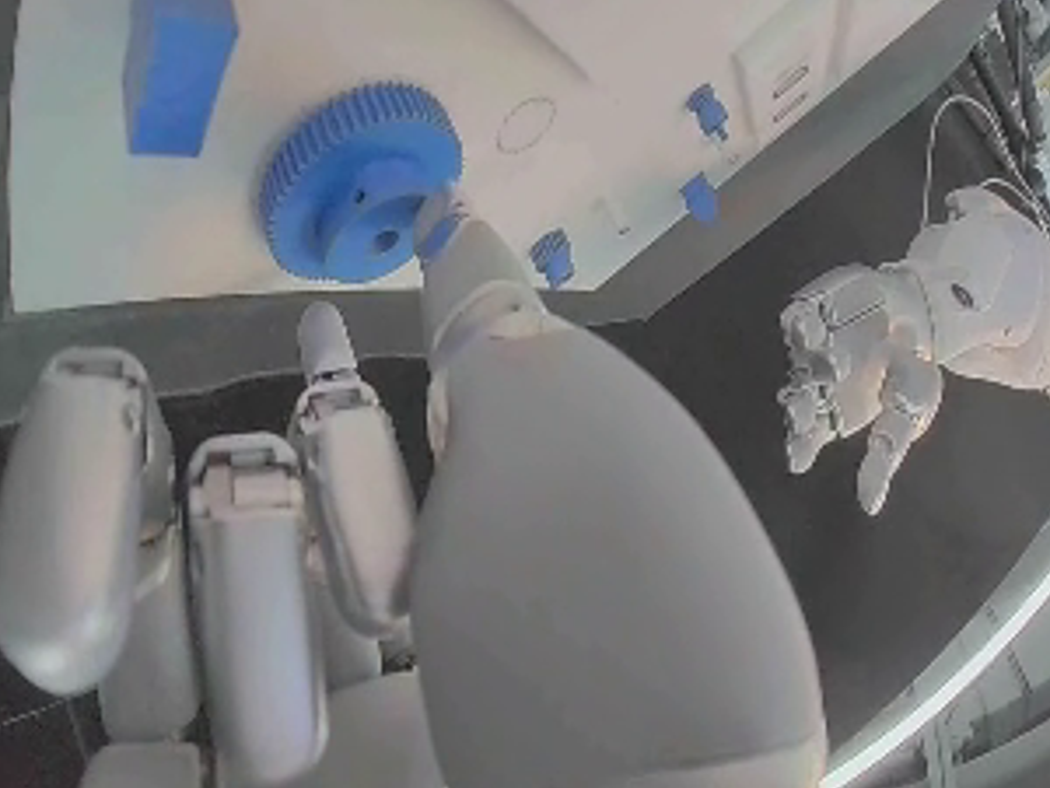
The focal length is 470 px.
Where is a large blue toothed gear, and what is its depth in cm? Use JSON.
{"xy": [344, 194], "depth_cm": 11.2}
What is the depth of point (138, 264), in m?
0.115
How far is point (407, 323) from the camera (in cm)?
25.9
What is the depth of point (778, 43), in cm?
15.8
